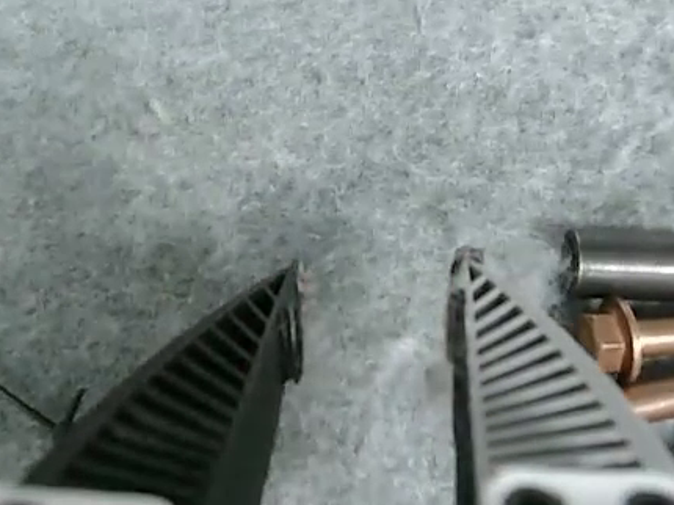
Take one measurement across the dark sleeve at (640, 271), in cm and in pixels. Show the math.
Real size: about 1.7 cm
Edges: (640, 299), (642, 227)
Apparent size = sqrt((642 - 640)^2 + (299 - 227)^2) = 72 px
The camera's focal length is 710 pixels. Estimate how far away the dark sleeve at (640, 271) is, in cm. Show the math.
Distance = focal length * real size / apparent size = 710 * 1.7 / 72 = 16.8 cm
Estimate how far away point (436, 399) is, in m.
0.168
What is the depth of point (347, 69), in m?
0.215
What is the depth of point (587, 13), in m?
0.221
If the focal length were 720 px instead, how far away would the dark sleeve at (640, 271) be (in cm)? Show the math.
Distance = focal length * real size / apparent size = 720 * 1.7 / 72 = 17.0 cm
